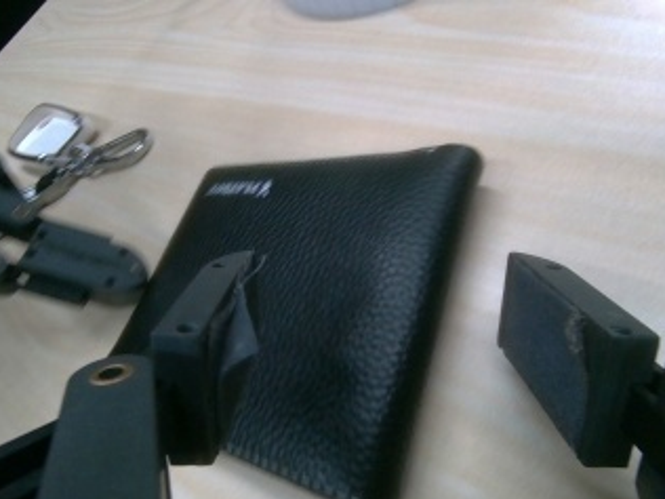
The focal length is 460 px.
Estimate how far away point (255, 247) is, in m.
0.157
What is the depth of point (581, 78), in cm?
14.7
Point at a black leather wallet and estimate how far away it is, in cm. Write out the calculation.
Pixel: (350, 220)
Opposite edges: (246, 459), (323, 160)
Size in the image = √((323 − 246)² + (459 − 160)²) = 309 px
Actual size ≈ 9.8 cm
Distance from the camera = focal length × actual size ÷ size in the image = 460 × 9.8 ÷ 309 = 14.6 cm
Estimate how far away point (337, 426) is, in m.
0.116
